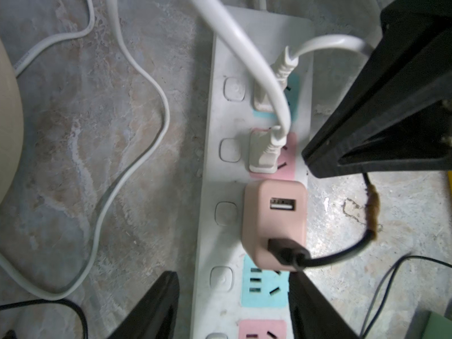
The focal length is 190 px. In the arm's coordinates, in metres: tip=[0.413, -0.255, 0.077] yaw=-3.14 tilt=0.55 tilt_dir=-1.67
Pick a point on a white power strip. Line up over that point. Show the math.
White power strip: pixel (208, 181)
Going straight down, the gripper lands at: (229, 254)
Gap right in the image ≈ -0.015 m
Gap up in the image ≈ 0.047 m
Image right, in the arm's axes = (cos(yaw), sin(yaw)) = (cos(-3.14), sin(-3.14)) = (-1.000, -0.002)
Image up, in the arm's axes = (-sin(yaw), cos(yaw)) = (0.002, -1.000)
Move = gap right × image right + gap up × image up = -0.015 × (-1.000, -0.002) + 0.047 × (0.002, -1.000) = (0.015, -0.047) m
Goal = tip + move = (0.413, -0.255) + (0.015, -0.047) = (0.428, -0.302) m
Distance to move = √(0.015² + (-0.047)²) = 0.049 m
Lined up already (within 0.02 m)? 0.049 ≥ 0.02, so no
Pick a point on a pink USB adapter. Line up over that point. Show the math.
Pink USB adapter: pixel (276, 223)
Going straight down, the gripper lands at: (229, 254)
Gap right in the image ≈ 0.020 m
Gap up in the image ≈ 0.027 m
Image right, in the arm's axes = (cos(yaw), sin(yaw)) = (cos(-3.14), sin(-3.14)) = (-1.000, -0.002)
Image up, in the arm's axes = (-sin(yaw), cos(yaw)) = (0.002, -1.000)
Move = gap right × image right + gap up × image up = 0.020 × (-1.000, -0.002) + 0.027 × (0.002, -1.000) = (-0.020, -0.027) m
Goal = tip + move = (0.413, -0.255) + (-0.020, -0.027) = (0.393, -0.282) m
Distance to move = √((-0.020)² + (-0.027)²) = 0.034 m
Lined up already (within 0.02 m)? 0.034 ≥ 0.02, so no
